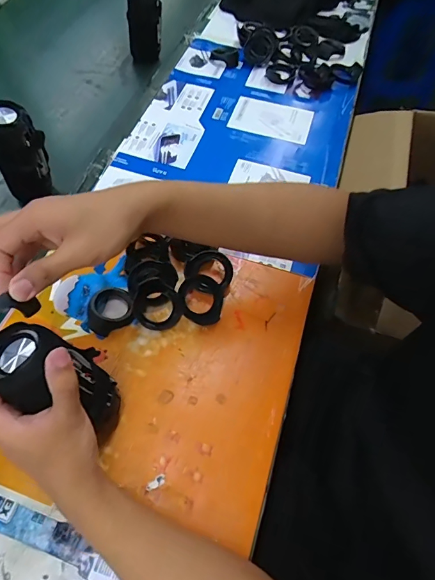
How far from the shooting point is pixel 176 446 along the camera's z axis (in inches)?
17.29

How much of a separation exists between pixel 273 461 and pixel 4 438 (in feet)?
0.902

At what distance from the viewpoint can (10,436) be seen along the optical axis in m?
0.325

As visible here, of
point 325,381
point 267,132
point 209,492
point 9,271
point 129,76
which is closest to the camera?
point 9,271

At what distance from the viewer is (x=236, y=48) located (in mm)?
851

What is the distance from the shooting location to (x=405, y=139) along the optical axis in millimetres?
970

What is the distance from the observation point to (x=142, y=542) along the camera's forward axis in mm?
340

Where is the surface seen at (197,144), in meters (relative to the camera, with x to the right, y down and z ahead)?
(-0.036, -0.265, 0.703)

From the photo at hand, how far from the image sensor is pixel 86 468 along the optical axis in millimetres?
345

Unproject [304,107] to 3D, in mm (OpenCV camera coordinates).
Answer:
(175, -367, 782)

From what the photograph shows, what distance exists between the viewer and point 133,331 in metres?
0.508

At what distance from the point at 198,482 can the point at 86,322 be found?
0.238 m

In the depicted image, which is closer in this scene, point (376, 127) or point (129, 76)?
point (129, 76)

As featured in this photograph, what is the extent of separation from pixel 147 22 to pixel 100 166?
358 millimetres

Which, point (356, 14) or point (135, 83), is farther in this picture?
point (356, 14)

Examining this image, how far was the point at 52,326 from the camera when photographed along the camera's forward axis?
1.674ft

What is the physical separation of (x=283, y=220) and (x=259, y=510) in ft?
1.003

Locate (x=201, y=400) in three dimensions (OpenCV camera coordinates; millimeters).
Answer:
(-19, 131, 468)

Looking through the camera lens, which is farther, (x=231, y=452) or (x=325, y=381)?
(x=325, y=381)

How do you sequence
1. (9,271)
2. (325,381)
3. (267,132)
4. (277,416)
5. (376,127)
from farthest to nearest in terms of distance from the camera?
(376,127) → (267,132) → (325,381) → (277,416) → (9,271)

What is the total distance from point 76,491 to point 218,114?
66.7 cm

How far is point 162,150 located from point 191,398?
438mm

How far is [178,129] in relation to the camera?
717 millimetres
